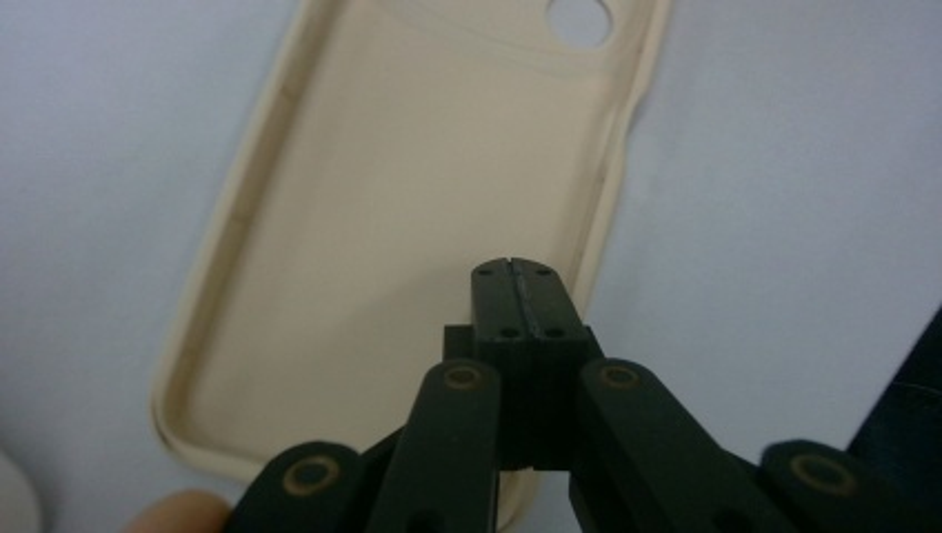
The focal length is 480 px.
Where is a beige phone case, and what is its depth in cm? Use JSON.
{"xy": [429, 163], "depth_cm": 11.9}
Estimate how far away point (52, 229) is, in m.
0.109
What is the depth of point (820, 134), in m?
0.131
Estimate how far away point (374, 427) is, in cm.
10.9
